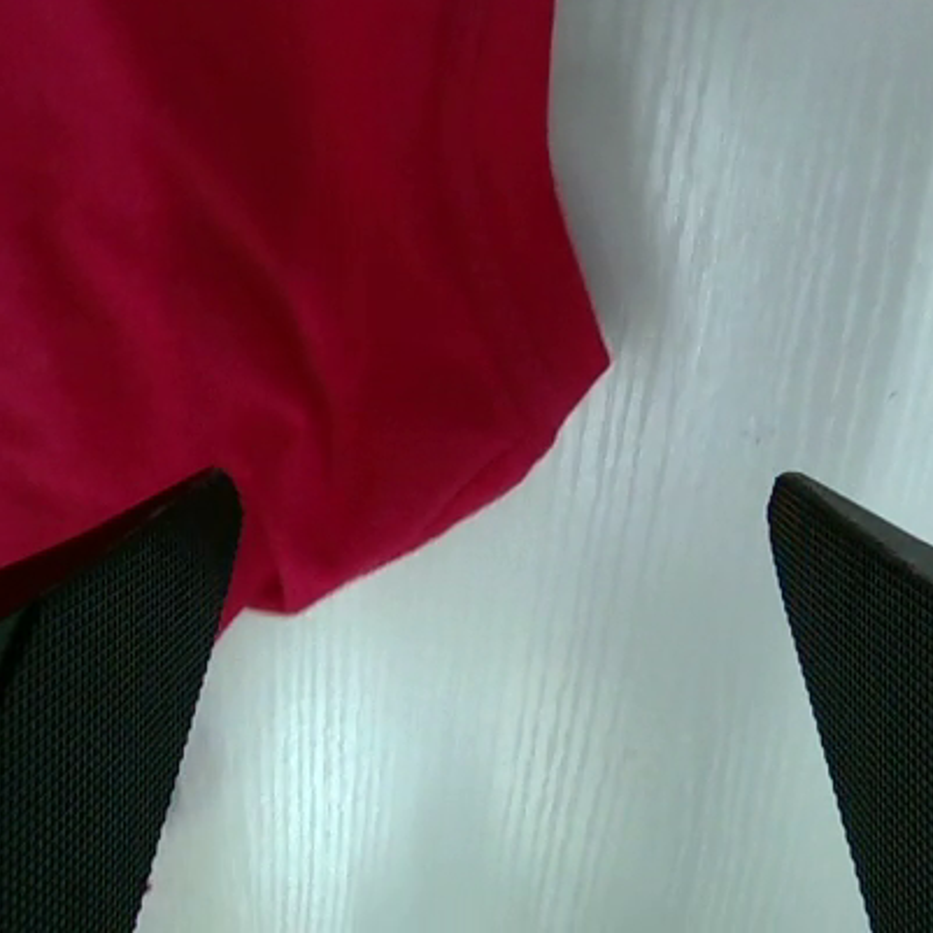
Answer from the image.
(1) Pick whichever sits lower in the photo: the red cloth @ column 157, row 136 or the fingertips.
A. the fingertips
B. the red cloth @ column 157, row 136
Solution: A
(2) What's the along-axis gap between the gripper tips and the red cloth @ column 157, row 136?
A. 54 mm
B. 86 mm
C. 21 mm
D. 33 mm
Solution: A
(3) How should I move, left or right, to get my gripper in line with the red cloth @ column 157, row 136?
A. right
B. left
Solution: B
